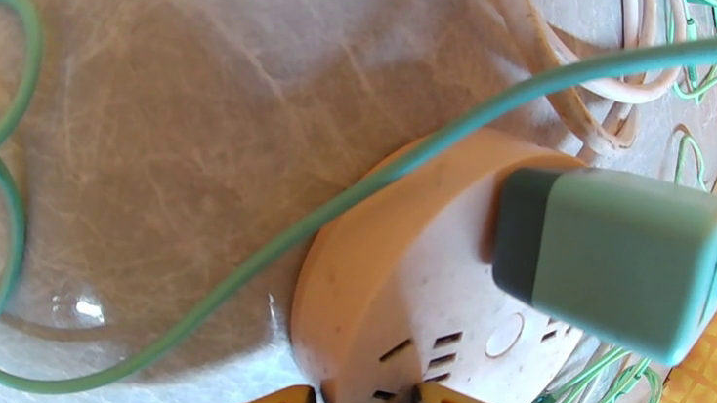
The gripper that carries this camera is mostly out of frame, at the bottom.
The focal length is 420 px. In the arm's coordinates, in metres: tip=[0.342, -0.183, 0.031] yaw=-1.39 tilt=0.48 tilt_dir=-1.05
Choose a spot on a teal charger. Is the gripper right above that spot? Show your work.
Teal charger: at (628, 257)
Spot straight below the gripper: (365, 391)
Gap right in the picture ≈ 0.028 m
Gap up in the picture ≈ 0.047 m
Picture right, in the arm's axes = (cos(yaw), sin(yaw)) = (cos(-1.39), sin(-1.39)) = (0.180, -0.984)
Picture up, in the arm's axes = (-sin(yaw), cos(yaw)) = (0.984, 0.180)
Move = gap right · picture right + gap up · picture up = 0.028 · (0.180, -0.984) + 0.047 · (0.984, 0.180) = (0.051, -0.019) m
Goal = tip + move = (0.342, -0.183) + (0.051, -0.019) = (0.393, -0.202) m
Length of the move = √(0.051² + (-0.019)²) = 0.054 m
Lined up (within 0.02 m)? 0.054 ≥ 0.02, so no
